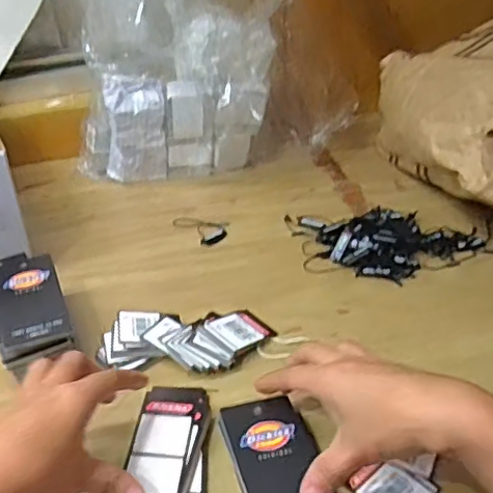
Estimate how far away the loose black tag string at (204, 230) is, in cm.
61.6
